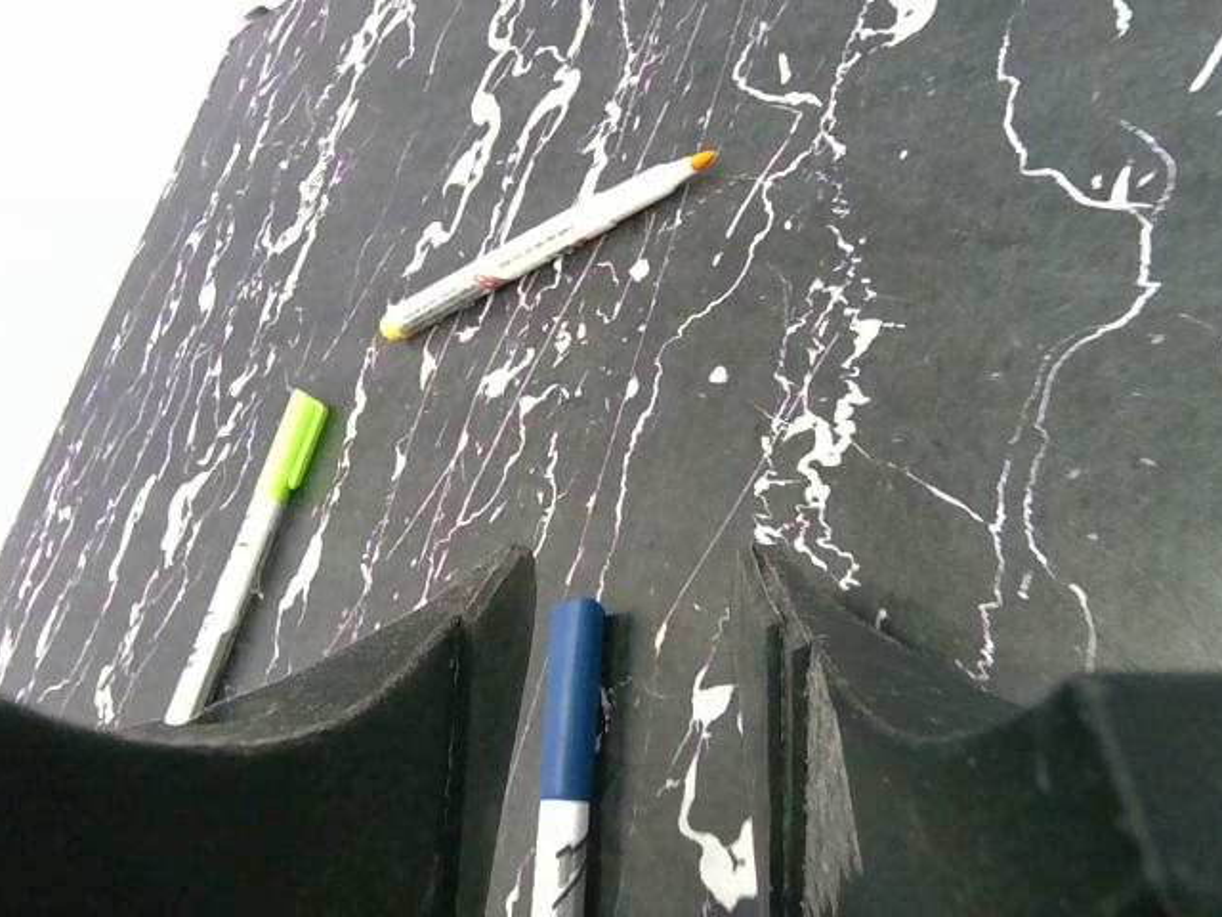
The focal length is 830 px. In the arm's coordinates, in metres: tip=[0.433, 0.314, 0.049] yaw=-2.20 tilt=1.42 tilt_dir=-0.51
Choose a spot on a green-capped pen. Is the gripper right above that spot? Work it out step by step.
Green-capped pen: at (287, 463)
Spot straight below the gripper: (724, 604)
Gap right in the picture ≈ -0.177 m
Gap up in the picture ≈ 0.089 m
Picture right, in the arm's axes = (cos(yaw), sin(yaw)) = (cos(-2.20), sin(-2.20)) = (-0.589, -0.808)
Picture up, in the arm's axes = (-sin(yaw), cos(yaw)) = (0.808, -0.589)
Move = gap right * picture right + gap up * picture up = -0.177 * (-0.589, -0.808) + 0.089 * (0.808, -0.589) = (0.176, 0.091) m
Goal = tip + move = (0.433, 0.314) + (0.176, 0.091) = (0.609, 0.405) m
Distance to move = sqrt(0.176^2 + 0.091^2) = 0.198 m
Lined up (within 0.02 m)? 0.198 >= 0.02, so no
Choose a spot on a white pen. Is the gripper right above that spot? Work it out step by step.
White pen: at (619, 201)
Spot straight below the gripper: (724, 604)
Gap right in the picture ≈ -0.021 m
Gap up in the picture ≈ 0.119 m
Picture right, in the arm's axes = (cos(yaw), sin(yaw)) = (cos(-2.20), sin(-2.20)) = (-0.589, -0.808)
Picture up, in the arm's axes = (-sin(yaw), cos(yaw)) = (0.808, -0.589)
Move = gap right * picture right + gap up * picture up = -0.021 * (-0.589, -0.808) + 0.119 * (0.808, -0.589) = (0.109, -0.053) m
Goal = tip + move = (0.433, 0.314) + (0.109, -0.053) = (0.542, 0.261) m
Distance to move = sqrt(0.109^2 + (-0.053)^2) = 0.121 m
Lined up (within 0.02 m)? 0.121 >= 0.02, so no
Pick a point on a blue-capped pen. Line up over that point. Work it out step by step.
Blue-capped pen: at (579, 612)
Spot straight below the gripper: (724, 604)
Gap right in the picture ≈ -0.032 m
Gap up in the picture ≈ 0.003 m
Picture right, in the arm's axes = (cos(yaw), sin(yaw)) = (cos(-2.20), sin(-2.20)) = (-0.589, -0.808)
Picture up, in the arm's axes = (-sin(yaw), cos(yaw)) = (0.808, -0.589)
Move = gap right * picture right + gap up * picture up = -0.032 * (-0.589, -0.808) + 0.003 * (0.808, -0.589) = (0.021, 0.024) m
Goal = tip + move = (0.433, 0.314) + (0.021, 0.024) = (0.454, 0.338) m
Distance to move = sqrt(0.021^2 + 0.024^2) = 0.032 m
Lined up to begin with (within 0.02 m)? 0.032 >= 0.02, so no
